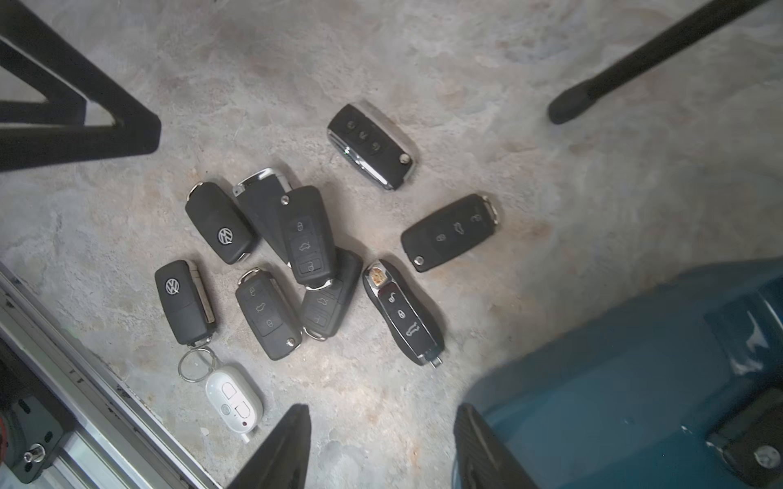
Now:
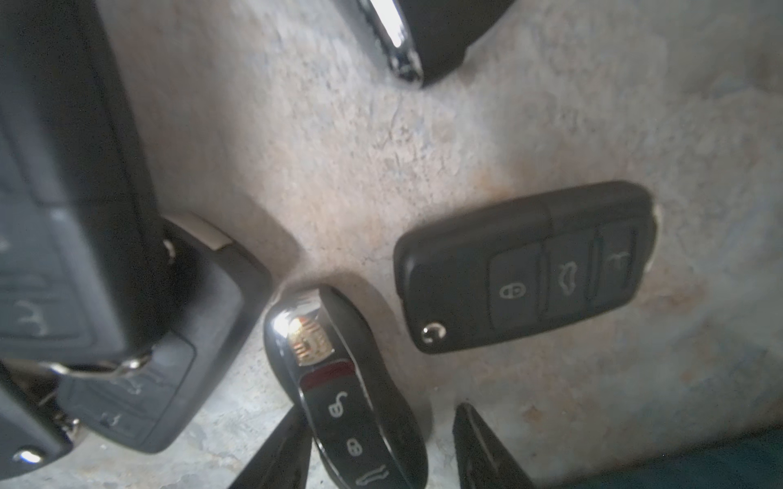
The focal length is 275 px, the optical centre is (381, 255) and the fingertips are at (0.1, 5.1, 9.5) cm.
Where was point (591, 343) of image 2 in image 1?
[505, 263]
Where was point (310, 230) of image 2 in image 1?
[373, 243]
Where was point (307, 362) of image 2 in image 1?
[379, 283]
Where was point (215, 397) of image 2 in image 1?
[346, 323]
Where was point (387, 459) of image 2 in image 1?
[416, 319]
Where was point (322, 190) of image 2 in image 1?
[374, 229]
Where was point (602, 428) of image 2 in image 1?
[541, 312]
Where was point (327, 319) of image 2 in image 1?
[383, 267]
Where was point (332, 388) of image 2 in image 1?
[389, 291]
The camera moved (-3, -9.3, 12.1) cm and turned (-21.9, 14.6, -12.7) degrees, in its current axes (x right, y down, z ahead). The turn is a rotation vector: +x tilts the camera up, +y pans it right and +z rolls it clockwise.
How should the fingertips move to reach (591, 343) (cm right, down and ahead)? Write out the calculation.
Same point in image 1: (505, 263)
Lens distortion: small
Corrected for the turn = (505, 263) rotated by (21.9, -14.6, 12.7) degrees = (438, 177)
Parallax in y = 177 − 343 = -166 px
Pixels from centre = 177 − 255 = -78 px
Depth = (focal length × move down − pixels from centre × move ahead) ÷ parallax = (275 × (-9.3) − (-78) × 12.1) ÷ (-166) = (-2557.5 − (-943.8)) ÷ (-166) = -1613.7 ÷ (-166) = 9.7 cm
Right of the camera ≈ 7.5 cm
Down from the camera ≈ 2.9 cm
From the fingertips = (right, down, depth) − fingertips = (7.5, 2.9, 9.7) − (0.1, 5.1, 9.5) = (7.4, -2.2, 0.2) cm
If I closed now, would that point be between the fingertips? no
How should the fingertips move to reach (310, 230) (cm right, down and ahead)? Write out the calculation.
Same point in image 1: (373, 243)
Lens distortion: small
Corrected for the turn = (373, 243) rotated by (21.9, -14.6, 12.7) degrees = (312, 117)
Parallax in y = 117 − 230 = -113 px
Pixels from centre = 117 − 255 = -138 px
Depth = (focal length × move down − pixels from centre × move ahead) ÷ parallax = (275 × (-9.3) − (-138) × 12.1) ÷ (-113) = (-2557.5 − (-1669.8)) ÷ (-113) = -887.7 ÷ (-113) = 7.9 cm
Right of the camera = (x − centre x) × depth ÷ focal length = (310 − 381) × 7.9 ÷ 275 = -2.0 cm
Down from the camera = (y − centre y) × depth ÷ focal length = (230 − 255) × 7.9 ÷ 275 = -0.7 cm
From the fingertips = (right, down, depth) − fingertips = (-2.0, -0.7, 7.9) − (0.1, 5.1, 9.5) = (-2.1, -5.8, -1.6) cm
If I closed now, would that point be between the fingertips? no
